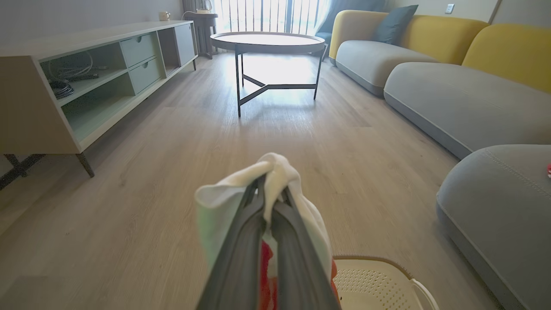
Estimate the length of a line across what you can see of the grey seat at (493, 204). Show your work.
True span ≈ 38.9 cm
Edge pixels: (493, 146), (493, 292)
Apparent span = 292 - 146 = 146 px
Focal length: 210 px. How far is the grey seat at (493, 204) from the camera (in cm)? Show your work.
Depth = focal length · true span / apparent span = 210 · 38.9 / 146 = 56.0 cm
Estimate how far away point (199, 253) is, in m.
0.662
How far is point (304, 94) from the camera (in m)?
1.872
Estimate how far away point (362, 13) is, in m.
2.465
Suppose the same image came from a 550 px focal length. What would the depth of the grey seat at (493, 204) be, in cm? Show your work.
Depth = focal length · true span / apparent span = 550 · 38.9 / 146 = 146.5 cm
